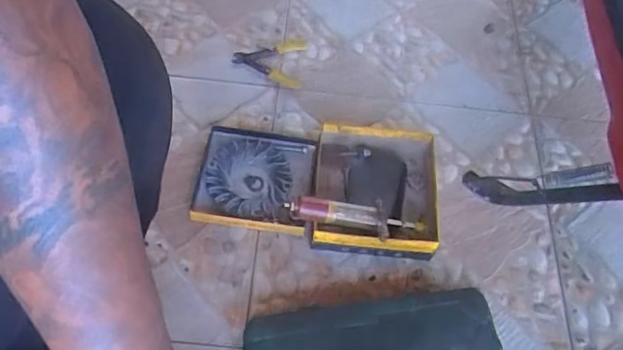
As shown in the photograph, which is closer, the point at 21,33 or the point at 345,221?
the point at 21,33

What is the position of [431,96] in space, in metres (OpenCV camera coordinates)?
(0.188, -0.123, 0.864)

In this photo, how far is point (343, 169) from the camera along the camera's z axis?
0.778 m

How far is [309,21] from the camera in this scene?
928mm

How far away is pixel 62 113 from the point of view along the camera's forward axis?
0.227 metres

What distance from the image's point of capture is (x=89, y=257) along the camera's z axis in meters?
0.230

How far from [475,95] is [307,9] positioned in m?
0.314

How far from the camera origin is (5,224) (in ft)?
0.736

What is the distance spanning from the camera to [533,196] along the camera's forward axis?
2.094ft

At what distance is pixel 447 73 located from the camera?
2.927 ft

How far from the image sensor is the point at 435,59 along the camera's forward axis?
0.904 meters

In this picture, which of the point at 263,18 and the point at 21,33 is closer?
the point at 21,33

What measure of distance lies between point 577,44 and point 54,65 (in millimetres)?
946

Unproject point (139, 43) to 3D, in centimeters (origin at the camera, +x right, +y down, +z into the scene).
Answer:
(-10.6, -8.1, 34.2)

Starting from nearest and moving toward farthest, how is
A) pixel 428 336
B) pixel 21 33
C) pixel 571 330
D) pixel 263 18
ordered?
1. pixel 21 33
2. pixel 428 336
3. pixel 571 330
4. pixel 263 18

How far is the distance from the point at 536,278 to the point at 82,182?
0.646m

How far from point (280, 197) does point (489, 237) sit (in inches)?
11.36

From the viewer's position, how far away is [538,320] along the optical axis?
697mm

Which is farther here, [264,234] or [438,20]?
[438,20]

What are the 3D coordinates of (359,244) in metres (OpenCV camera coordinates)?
(0.059, 0.086, 0.692)

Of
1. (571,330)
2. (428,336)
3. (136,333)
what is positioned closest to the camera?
(136,333)

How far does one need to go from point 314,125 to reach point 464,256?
11.24 inches

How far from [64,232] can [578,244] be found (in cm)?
70.5
